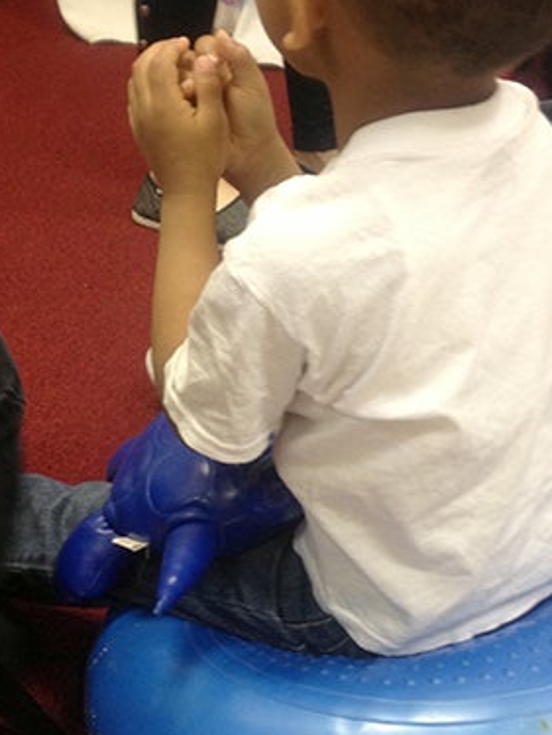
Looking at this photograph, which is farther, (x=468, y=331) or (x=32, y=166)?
(x=32, y=166)

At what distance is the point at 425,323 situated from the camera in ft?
2.10

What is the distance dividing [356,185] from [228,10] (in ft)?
6.71

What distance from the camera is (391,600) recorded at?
735mm

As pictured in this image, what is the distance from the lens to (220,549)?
0.85 metres

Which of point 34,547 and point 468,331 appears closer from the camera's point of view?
point 468,331

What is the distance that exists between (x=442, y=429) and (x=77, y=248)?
3.90ft

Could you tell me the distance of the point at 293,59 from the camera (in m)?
0.70

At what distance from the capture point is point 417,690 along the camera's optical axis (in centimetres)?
74

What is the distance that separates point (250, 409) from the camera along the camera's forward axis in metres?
0.68

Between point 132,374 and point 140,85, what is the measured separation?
715 mm

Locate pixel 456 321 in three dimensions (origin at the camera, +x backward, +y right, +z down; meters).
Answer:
(-0.65, 0.10, -0.03)

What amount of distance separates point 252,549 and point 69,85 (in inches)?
66.3

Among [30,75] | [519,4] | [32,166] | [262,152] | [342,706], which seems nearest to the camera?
[519,4]

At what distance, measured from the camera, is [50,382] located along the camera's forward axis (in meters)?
1.47

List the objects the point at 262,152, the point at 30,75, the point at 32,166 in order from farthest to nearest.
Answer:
the point at 30,75, the point at 32,166, the point at 262,152

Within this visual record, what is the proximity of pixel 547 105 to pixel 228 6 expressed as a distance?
1.49 m

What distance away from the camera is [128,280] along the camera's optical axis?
5.54 feet

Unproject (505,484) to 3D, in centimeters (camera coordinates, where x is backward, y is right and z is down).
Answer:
(-71, 14, 7)

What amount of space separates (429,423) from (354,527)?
10 centimetres

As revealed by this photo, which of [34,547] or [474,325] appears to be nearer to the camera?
[474,325]

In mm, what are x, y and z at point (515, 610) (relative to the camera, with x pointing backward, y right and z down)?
(-778, 163, 165)

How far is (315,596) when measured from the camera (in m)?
0.80
